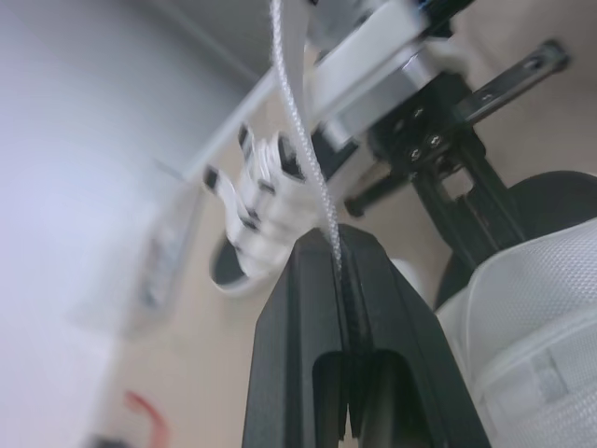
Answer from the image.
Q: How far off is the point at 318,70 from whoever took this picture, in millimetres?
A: 131
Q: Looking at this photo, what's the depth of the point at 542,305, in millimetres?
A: 119
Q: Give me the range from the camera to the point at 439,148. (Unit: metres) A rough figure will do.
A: 0.16
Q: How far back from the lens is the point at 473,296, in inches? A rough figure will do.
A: 6
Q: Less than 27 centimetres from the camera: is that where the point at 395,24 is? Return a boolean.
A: true
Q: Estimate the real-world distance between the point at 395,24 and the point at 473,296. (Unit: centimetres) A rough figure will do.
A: 10
